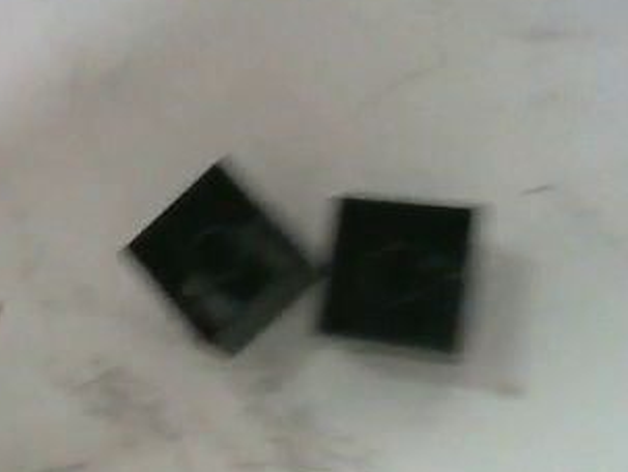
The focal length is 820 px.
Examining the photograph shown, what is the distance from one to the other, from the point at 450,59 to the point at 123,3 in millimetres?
93

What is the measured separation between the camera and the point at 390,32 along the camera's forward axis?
21.5cm

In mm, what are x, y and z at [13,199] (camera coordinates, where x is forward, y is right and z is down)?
(225, -82, -10)

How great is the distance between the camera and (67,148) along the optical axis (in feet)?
0.74

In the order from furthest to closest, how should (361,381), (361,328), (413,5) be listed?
(413,5), (361,381), (361,328)

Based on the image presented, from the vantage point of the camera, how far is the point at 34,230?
221mm

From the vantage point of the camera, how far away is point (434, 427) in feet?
0.60

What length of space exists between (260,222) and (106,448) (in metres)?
0.07

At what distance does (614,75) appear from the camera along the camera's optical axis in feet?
0.66

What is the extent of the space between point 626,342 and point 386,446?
59 millimetres

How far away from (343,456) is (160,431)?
0.152ft

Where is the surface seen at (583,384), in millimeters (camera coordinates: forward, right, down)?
(181, 60, 33)

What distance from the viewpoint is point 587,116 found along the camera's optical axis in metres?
0.20

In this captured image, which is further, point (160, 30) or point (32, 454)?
point (160, 30)

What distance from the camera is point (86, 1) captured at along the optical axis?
0.24 m

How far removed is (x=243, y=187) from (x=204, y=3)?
0.226 ft

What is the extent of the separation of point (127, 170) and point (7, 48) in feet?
0.18

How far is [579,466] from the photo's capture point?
0.18 meters

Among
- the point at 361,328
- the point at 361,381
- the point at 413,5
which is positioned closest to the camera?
the point at 361,328

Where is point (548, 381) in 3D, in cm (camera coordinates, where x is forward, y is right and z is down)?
(18.2, 5.3, 3.3)

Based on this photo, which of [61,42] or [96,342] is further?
[61,42]

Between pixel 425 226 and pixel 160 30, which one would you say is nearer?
pixel 425 226

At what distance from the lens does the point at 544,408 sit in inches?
7.12
